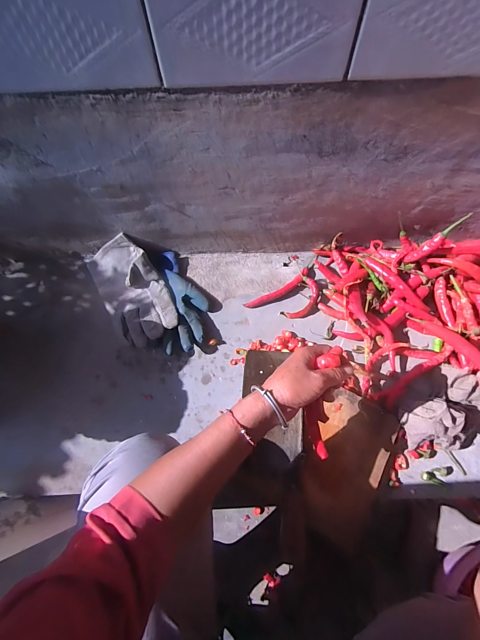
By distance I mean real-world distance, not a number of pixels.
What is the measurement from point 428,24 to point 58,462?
0.763m

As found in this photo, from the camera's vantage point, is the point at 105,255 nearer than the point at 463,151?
No

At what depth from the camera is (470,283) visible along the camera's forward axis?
50.8 cm

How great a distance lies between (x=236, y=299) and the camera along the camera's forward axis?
0.582 metres

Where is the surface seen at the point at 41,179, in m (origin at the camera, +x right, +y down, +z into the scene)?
(-0.321, -0.227, 0.458)

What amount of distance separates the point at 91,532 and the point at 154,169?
45.4 centimetres

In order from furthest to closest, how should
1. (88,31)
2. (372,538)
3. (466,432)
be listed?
(372,538) → (466,432) → (88,31)

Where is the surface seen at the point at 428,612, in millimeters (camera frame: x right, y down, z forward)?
(211, 329, 319)

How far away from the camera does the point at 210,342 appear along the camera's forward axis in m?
0.535

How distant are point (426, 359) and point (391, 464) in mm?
194

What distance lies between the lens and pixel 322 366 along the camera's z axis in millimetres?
343

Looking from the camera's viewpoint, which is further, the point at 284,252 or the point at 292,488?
the point at 284,252

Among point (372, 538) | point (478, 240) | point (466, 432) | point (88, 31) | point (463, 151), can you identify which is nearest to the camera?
point (88, 31)

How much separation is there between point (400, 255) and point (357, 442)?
35.0 cm

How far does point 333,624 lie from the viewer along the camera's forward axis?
55.3 centimetres

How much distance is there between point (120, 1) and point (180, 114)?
0.349ft

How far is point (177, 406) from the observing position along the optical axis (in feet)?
1.676

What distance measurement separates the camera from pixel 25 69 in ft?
1.055

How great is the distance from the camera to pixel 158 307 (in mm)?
552

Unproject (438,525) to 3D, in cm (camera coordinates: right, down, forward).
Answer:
(45.4, 46.9, 64.9)

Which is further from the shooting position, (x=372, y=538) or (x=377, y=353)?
(x=372, y=538)

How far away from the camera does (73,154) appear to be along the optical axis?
0.412 m

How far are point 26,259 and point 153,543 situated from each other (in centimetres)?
64.6
